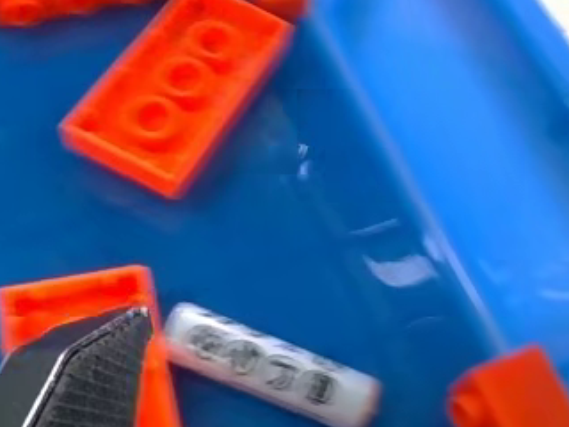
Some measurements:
Operator: what is distance of point x=104, y=239 to the camera
Say it as you would aloud.
Robot: Sixteen centimetres
Operator: Estimate how far from the lens the battery at x=271, y=367 is. Say it as you would aloud.
Robot: Fifteen centimetres
Operator: How far apart, point to point, are point x=466, y=413 and the battery at x=271, y=367? Say it as you would aloud.
Robot: Four centimetres
Operator: Please tell me the depth of point x=530, y=34 as seen from the camera. Say it as you would aloud.
Robot: Fifteen centimetres
Operator: Distance of point x=144, y=305 relative to point x=104, y=239? Say it as you would aloud.
Robot: Two centimetres
